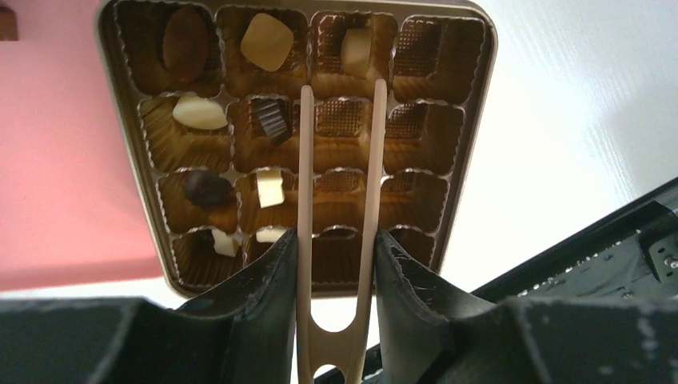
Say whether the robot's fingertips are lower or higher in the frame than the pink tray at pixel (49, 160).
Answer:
Lower.
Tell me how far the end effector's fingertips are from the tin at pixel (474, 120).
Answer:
Roughly 0.098 metres.
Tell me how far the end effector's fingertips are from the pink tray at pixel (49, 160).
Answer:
Roughly 0.213 metres.
